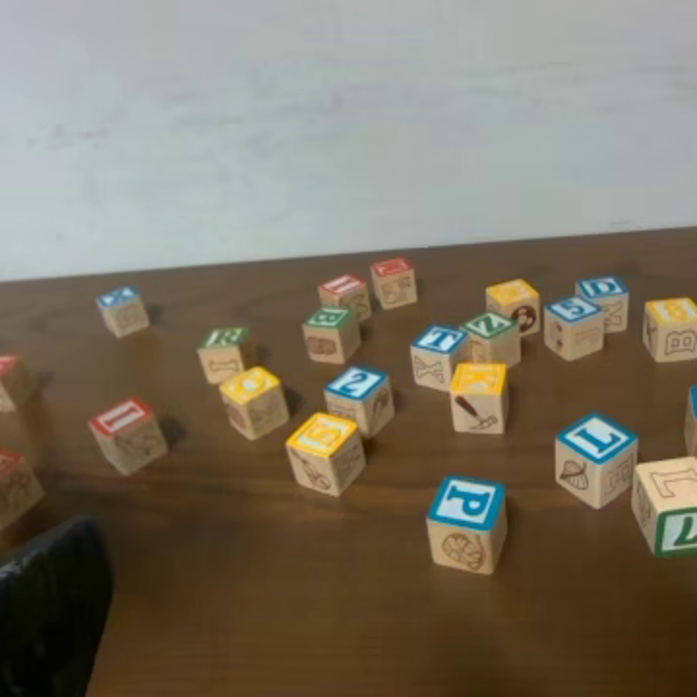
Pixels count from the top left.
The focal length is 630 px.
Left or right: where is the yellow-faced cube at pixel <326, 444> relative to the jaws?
left
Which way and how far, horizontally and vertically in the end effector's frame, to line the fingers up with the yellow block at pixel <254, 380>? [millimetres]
107 to the left and 113 down
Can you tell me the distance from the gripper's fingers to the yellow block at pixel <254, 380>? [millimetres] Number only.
319
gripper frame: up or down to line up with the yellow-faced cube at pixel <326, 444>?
down
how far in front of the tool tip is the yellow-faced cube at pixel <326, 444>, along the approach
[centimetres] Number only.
21.2
